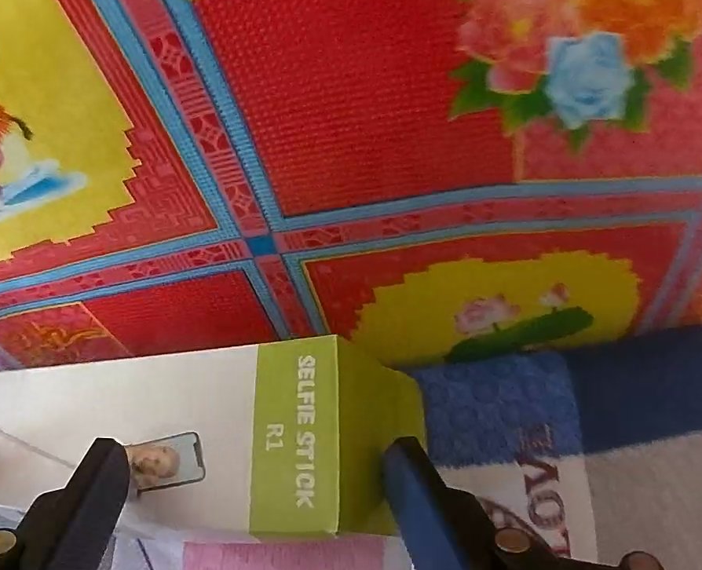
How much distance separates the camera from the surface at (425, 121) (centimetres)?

10.9 centimetres

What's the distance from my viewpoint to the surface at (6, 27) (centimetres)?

7.7 centimetres

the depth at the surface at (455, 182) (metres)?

0.121 metres

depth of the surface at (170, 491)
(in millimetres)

120 millimetres

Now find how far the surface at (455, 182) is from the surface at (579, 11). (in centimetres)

5.5 centimetres

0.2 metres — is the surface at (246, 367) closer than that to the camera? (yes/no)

yes

